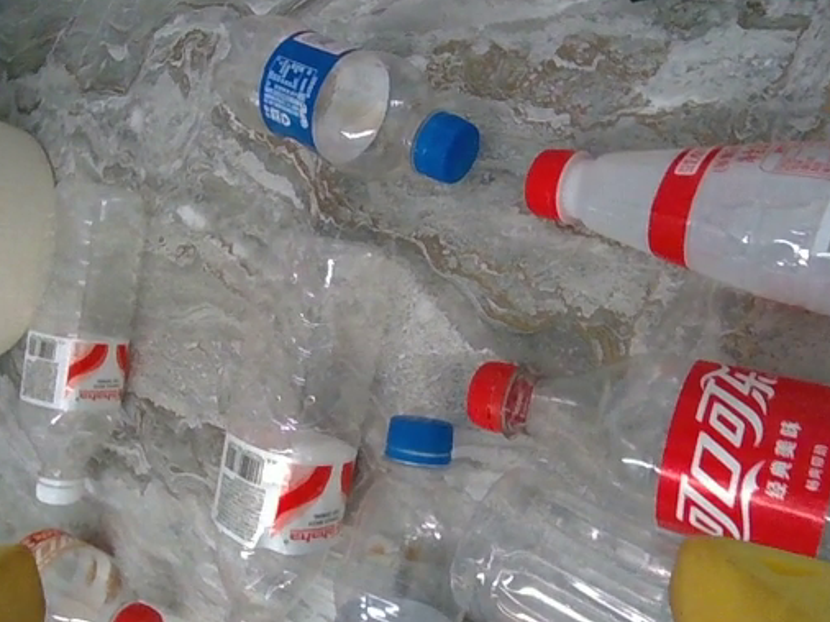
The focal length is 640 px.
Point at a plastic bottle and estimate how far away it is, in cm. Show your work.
Pixel: (361, 109)
Opposite edges: (329, 161), (367, 51)
Span in pixels = sqrt((367 - 329)**2 + (161 - 51)**2) = 116 px
Physical span ~ 5.6 cm
Depth = focal length * physical span / span in pixels = 640 * 5.6 / 116 = 30.9 cm
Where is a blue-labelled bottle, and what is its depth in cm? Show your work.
Pixel: (399, 617)
Opposite edges: (342, 567), (448, 577)
Span in pixels = sqrt((448 - 342)**2 + (577 - 567)**2) = 106 px
Physical span ~ 5.1 cm
Depth = focal length * physical span / span in pixels = 640 * 5.1 / 106 = 30.8 cm
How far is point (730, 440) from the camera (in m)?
0.198
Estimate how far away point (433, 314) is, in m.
0.330
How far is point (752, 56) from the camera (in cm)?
25.6
